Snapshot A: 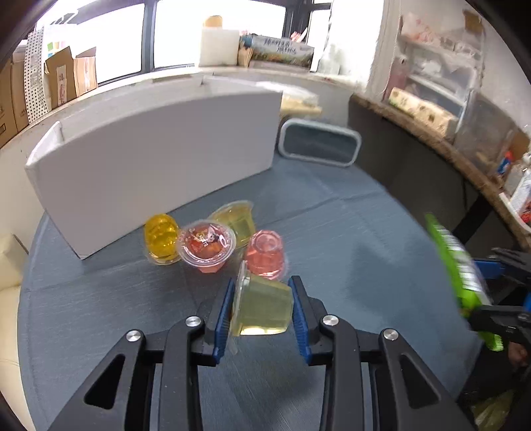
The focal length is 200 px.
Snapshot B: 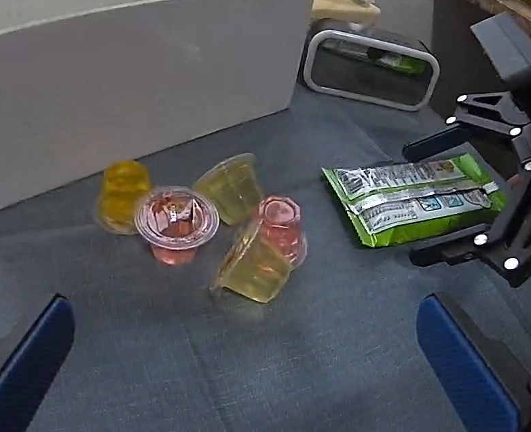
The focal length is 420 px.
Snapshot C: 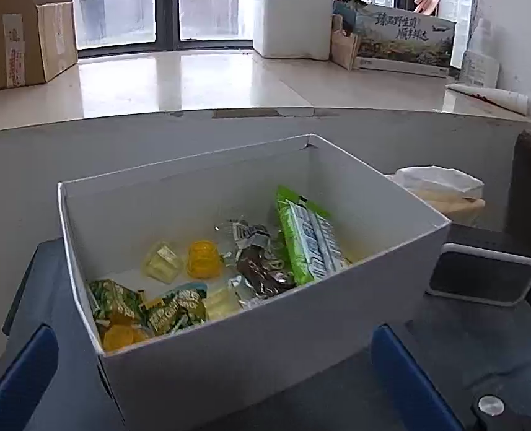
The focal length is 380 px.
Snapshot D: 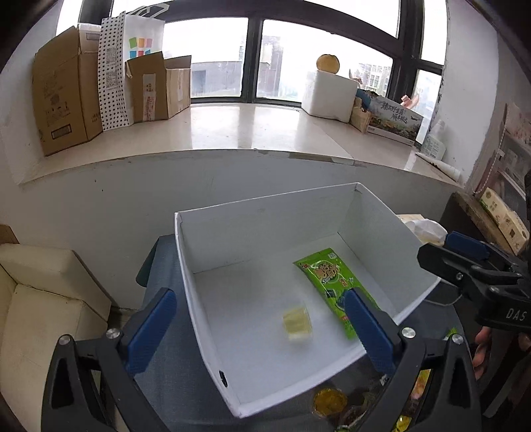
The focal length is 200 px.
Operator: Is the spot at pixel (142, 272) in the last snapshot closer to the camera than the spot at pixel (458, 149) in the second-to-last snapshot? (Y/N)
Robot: Y
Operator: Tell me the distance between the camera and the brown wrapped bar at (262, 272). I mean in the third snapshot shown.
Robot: 36.4 cm
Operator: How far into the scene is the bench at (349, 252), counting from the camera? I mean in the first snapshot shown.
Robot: 20.4 cm
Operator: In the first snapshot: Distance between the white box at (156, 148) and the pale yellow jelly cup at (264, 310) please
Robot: 16.1 cm
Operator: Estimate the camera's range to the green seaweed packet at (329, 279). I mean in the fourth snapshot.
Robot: 28.9 cm
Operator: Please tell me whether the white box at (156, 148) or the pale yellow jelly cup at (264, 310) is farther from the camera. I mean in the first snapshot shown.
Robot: the white box
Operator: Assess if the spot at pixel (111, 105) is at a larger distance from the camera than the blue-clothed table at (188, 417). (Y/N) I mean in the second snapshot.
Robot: Y
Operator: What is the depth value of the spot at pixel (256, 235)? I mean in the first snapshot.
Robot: 16.7 cm
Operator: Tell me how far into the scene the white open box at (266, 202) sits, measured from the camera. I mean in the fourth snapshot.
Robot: 25.7 cm
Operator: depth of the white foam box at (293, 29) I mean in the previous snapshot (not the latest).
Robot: 79.4 cm
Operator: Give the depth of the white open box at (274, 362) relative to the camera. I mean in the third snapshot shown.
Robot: 25.3 cm
